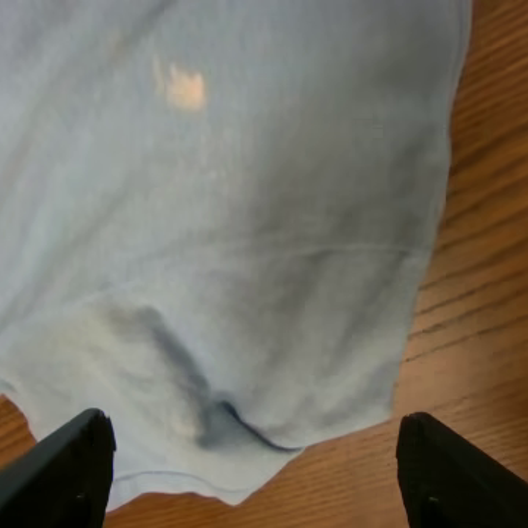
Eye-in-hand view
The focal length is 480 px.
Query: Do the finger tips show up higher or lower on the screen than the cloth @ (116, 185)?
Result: lower
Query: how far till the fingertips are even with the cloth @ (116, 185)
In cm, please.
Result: 10.8 cm
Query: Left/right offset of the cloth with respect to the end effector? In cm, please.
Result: 5.4 cm to the left
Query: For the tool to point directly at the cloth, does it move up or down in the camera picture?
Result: up
